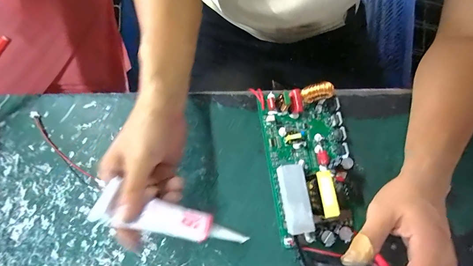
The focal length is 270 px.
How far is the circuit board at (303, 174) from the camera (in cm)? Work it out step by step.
Edges: (295, 89), (326, 247)
Real size ~ 18.8 cm
Size in pixels = sqrt((326 - 295)**2 + (247 - 89)**2) = 161 px
Depth = focal length * real size / size in pixels = 270 * 18.8 / 161 = 31.5 cm
